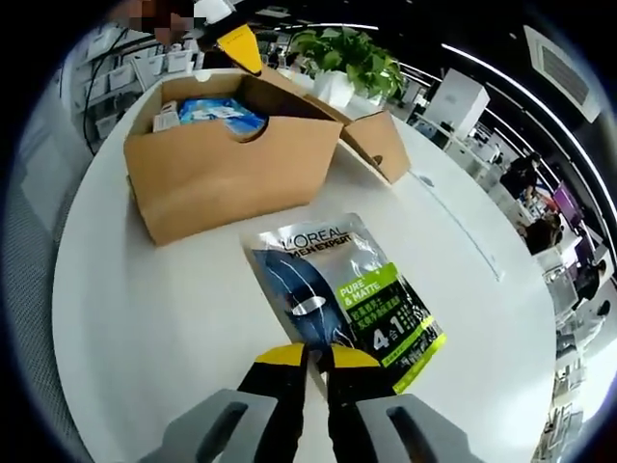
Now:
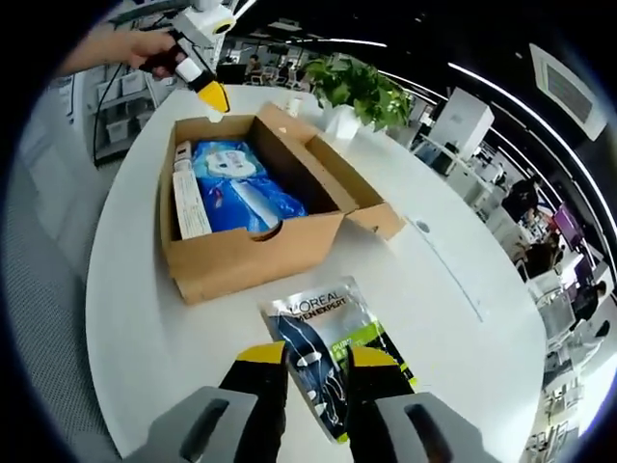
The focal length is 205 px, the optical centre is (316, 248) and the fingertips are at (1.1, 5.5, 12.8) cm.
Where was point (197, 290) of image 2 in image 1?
[166, 221]
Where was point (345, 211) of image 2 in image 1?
[344, 122]
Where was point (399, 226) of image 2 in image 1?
[405, 163]
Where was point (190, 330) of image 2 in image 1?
[157, 273]
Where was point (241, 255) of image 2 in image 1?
[220, 164]
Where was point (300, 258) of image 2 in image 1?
[292, 181]
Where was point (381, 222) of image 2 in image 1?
[384, 151]
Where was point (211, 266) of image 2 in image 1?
[184, 179]
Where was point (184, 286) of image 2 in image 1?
[150, 215]
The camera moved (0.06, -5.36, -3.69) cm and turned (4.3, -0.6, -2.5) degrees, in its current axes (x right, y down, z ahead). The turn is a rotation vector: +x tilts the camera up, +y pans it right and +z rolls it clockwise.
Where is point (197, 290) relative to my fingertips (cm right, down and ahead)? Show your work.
Same point in image 1: (166, 221)
Lens distortion: too large to triangulate
Estimated depth ≈ 15.3 cm
Right of the camera ≈ -10.4 cm
Down from the camera ≈ 3.7 cm
From the fingertips = (right, down, depth) - fingertips = (-10.4, 3.7, 15.3) - (1.1, 5.5, 12.8) = (-11.5, -1.8, 2.5) cm
Between the fingers? no
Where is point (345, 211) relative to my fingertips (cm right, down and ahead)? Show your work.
Same point in image 1: (344, 122)
Lens distortion: too large to triangulate
Estimated depth ≈ 18.3 cm
Right of the camera = (x - centre x) · depth / focal length = (345 - 316) · 18.3 / 205 = 2.6 cm
Down from the camera = (y - centre y) · depth / focal length = (211 - 248) · 18.3 / 205 = -3.3 cm
From the fingertips = (right, down, depth) - fingertips = (2.6, -3.3, 18.3) - (1.1, 5.5, 12.8) = (1.5, -8.8, 5.5) cm
Between the fingers? no
